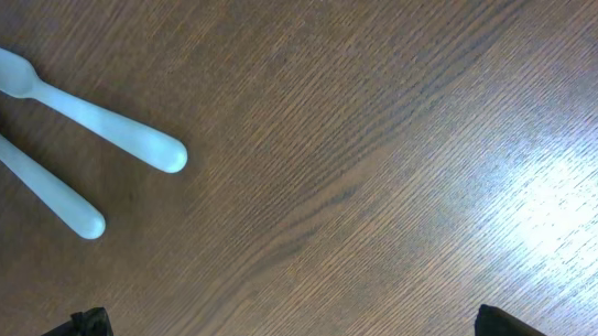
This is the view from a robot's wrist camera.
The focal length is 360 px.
Question: To get the fork seen at [9, 75] centred in the shot as soon as possible, should the camera turn left or right?
Answer: left

Question: Ignoring the half of the frame that the fork seen at [9, 75] is missing from, which half remains to look at, left or right?
Answer: left

